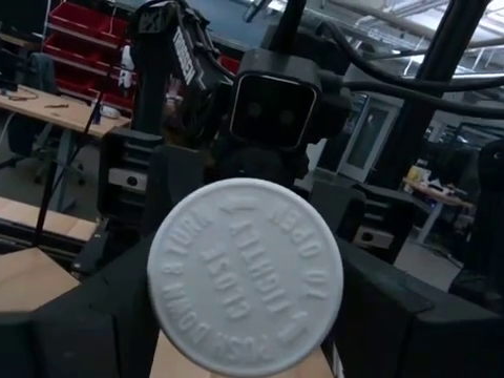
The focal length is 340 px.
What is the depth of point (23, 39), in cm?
359.6
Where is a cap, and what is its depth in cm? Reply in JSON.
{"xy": [243, 278], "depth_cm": 7.4}
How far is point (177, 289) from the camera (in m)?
0.074
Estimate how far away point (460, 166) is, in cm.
430.8
